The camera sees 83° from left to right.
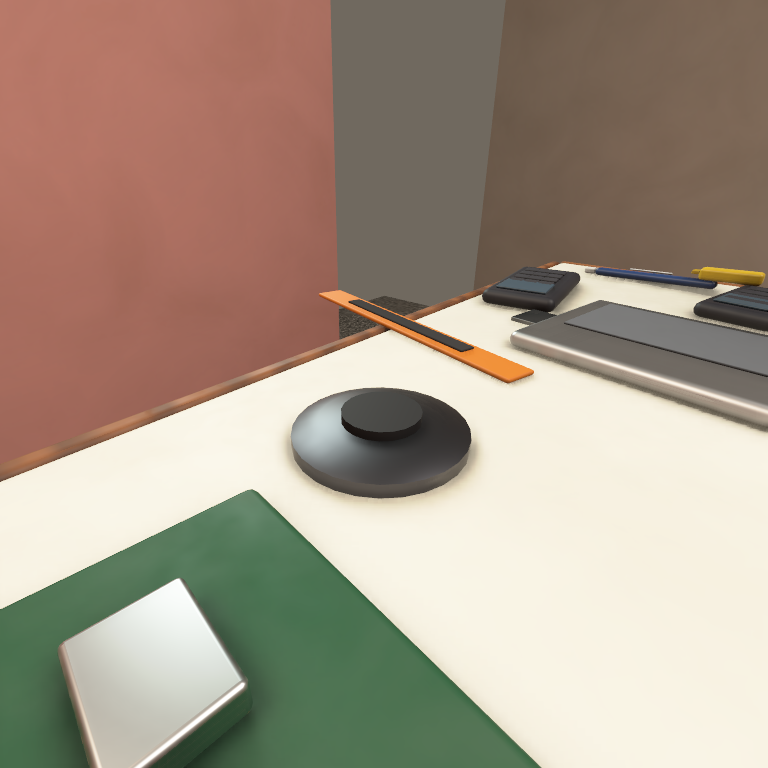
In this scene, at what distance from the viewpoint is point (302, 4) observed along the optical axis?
4.353 feet

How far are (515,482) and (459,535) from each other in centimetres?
4.4

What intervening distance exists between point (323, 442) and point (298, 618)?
0.282 ft

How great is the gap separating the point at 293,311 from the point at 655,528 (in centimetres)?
158.8

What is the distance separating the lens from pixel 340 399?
0.23m

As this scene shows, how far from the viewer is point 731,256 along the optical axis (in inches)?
80.72

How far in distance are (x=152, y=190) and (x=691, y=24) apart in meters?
2.33

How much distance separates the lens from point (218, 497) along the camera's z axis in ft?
0.59

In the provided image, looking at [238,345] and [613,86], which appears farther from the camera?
[613,86]

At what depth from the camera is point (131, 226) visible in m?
1.14

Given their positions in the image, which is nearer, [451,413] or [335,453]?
[335,453]

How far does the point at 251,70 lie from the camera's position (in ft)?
4.15

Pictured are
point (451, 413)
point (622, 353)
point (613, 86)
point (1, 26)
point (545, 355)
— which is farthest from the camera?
point (613, 86)

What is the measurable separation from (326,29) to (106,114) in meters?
0.80

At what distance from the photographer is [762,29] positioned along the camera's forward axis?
1757 mm

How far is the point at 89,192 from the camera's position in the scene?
105.0cm

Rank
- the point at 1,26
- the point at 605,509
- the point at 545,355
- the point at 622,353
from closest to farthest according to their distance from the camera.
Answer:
the point at 605,509
the point at 622,353
the point at 545,355
the point at 1,26

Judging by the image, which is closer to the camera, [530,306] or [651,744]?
[651,744]

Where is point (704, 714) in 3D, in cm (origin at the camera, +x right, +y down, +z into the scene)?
(8.2, 8.5, 11.1)

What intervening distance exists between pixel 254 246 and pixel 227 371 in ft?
1.42

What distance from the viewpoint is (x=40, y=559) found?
0.15 metres

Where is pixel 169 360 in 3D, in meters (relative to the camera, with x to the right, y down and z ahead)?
(-0.658, -0.072, 1.331)

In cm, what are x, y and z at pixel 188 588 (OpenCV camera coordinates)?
(-5.3, 5.6, 11.8)
